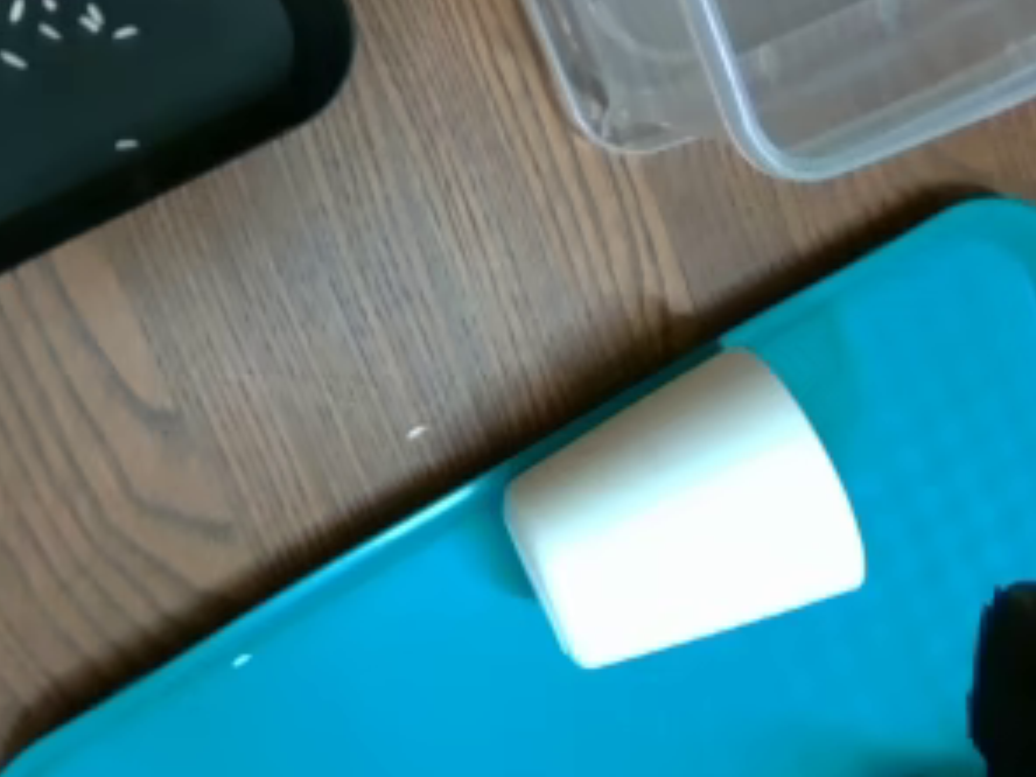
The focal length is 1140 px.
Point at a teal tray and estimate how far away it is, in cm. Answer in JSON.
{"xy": [383, 715], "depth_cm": 36.0}
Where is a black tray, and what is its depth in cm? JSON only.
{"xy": [78, 134], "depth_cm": 31.7}
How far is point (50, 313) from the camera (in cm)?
32.2
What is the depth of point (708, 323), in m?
0.376
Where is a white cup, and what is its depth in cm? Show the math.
Position in the image: (680, 519)
Edges: (536, 583), (827, 454)
Span in pixels = √((827 - 536)² + (583 - 454)²) = 318 px
Real span ≈ 9.0 cm
Depth = focal length × real span / span in pixels = 1140 × 9.0 / 318 = 32.3 cm
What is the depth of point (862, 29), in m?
0.373
